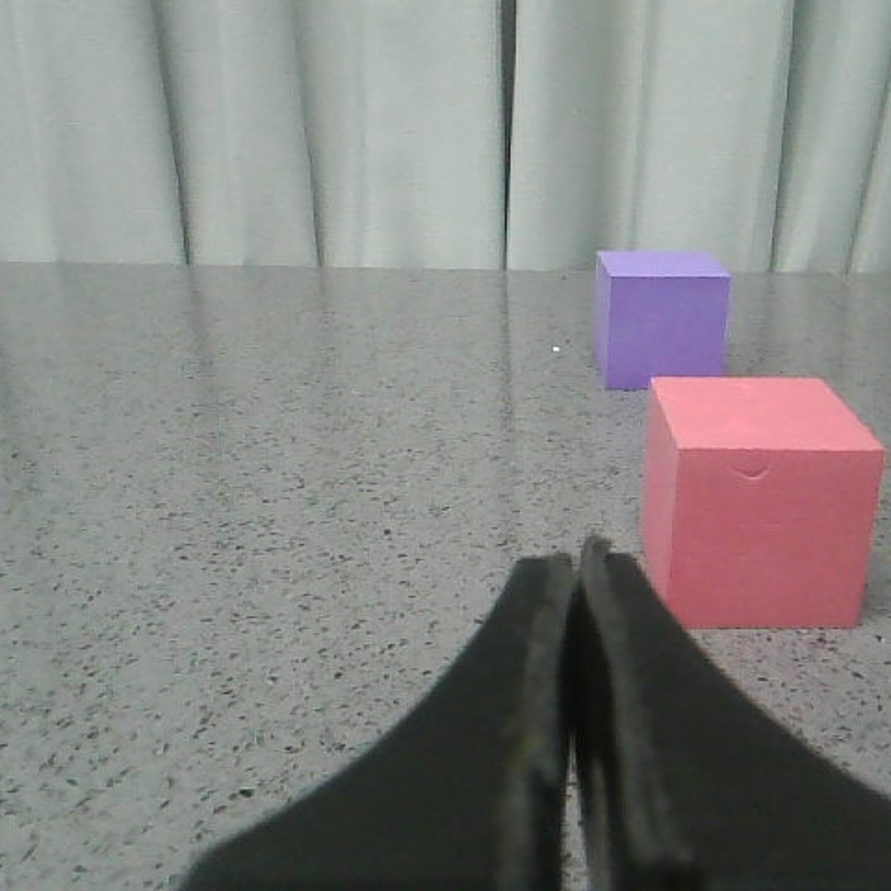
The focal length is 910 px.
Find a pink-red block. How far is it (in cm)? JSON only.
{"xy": [763, 468], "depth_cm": 25.8}
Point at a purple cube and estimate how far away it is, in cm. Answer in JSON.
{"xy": [659, 297], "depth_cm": 45.4}
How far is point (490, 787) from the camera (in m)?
0.067
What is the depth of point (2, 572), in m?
0.297
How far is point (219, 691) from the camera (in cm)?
24.6
